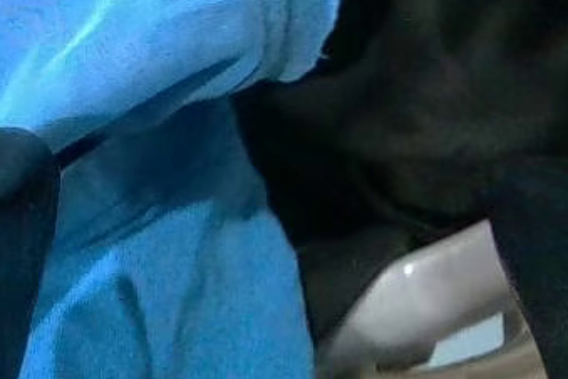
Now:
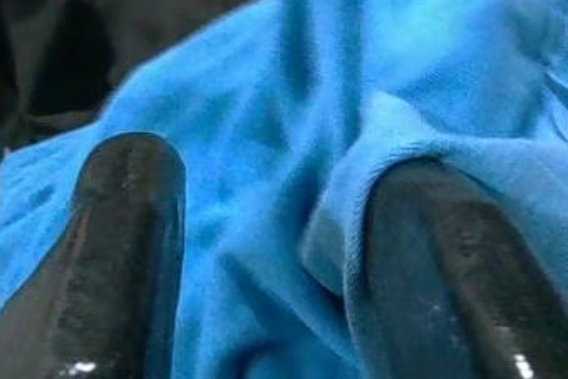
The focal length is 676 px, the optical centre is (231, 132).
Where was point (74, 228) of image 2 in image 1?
on the gripper
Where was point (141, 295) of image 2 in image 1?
on the gripper
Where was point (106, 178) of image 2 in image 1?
on the gripper
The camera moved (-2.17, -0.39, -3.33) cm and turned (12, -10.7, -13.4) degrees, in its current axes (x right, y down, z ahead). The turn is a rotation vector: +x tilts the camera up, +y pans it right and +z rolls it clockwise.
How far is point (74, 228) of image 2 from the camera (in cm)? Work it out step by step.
In image 1: it moves with the camera, so can't triangulate
Estimated depth ~ 7.1 cm
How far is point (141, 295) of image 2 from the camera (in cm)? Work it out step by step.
In image 1: it moves with the camera, so can't triangulate
Estimated depth ~ 6.5 cm
